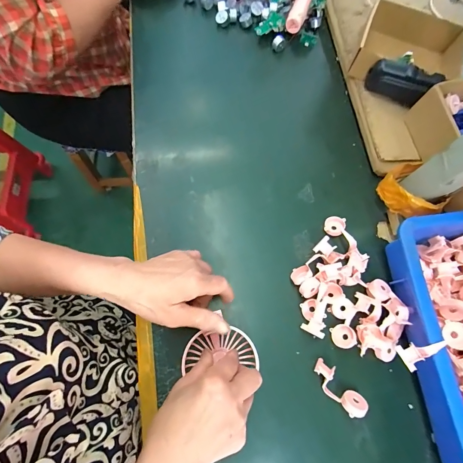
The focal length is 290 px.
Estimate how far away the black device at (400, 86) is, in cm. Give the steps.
Opposite edges: (364, 87), (445, 78)
True span ≈ 12.9 cm
Span in the image = √((445 − 364)² + (87 − 78)²) = 81 px
Depth = focal length × true span / span in the image = 290 × 12.9 / 81 = 46.2 cm
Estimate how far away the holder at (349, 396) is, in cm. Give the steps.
Opposite edges: (315, 363), (364, 416)
True span ≈ 8.7 cm
Span in the image = √((364 − 315)² + (416 − 363)²) = 72 px
Depth = focal length × true span / span in the image = 290 × 8.7 / 72 = 35.0 cm
